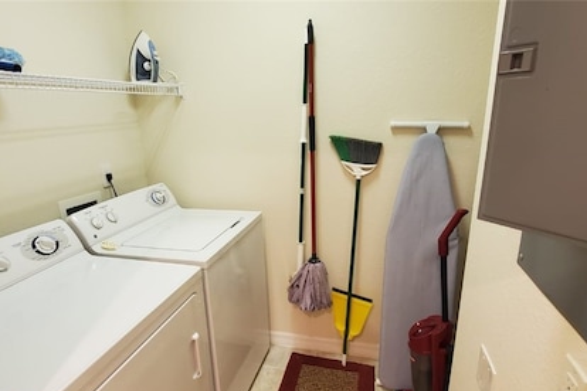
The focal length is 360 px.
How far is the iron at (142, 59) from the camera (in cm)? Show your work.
Opposite edges: (143, 30), (143, 82)
Physical span across the view ≈ 26.8 cm
Span in pixels = 82 - 30 = 52 px
Depth = focal length × physical span / span in pixels = 360 × 26.8 / 52 = 185.5 cm
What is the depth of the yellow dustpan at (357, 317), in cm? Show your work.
Opposite edges: (352, 295), (352, 340)
Physical span across the view ≈ 26.3 cm
Span in pixels = 340 - 295 = 45 px
Depth = focal length × physical span / span in pixels = 360 × 26.3 / 45 = 210.4 cm
